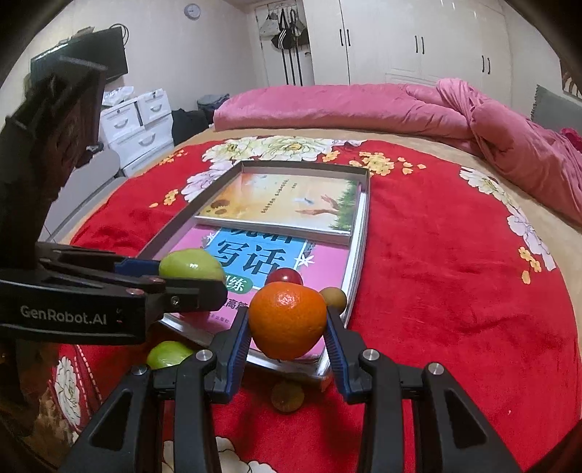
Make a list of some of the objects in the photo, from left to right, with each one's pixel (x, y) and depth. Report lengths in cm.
1. white drawer cabinet: [138, 129], 102.8 cm
2. green fruit: [166, 354], 13.1 cm
3. green fruit: [198, 263], 13.0 cm
4. pink book: [247, 258], 23.3 cm
5. brown round fruit: [287, 397], 12.5 cm
6. brown round fruit: [334, 297], 16.1 cm
7. shallow rectangular box: [357, 234], 23.7 cm

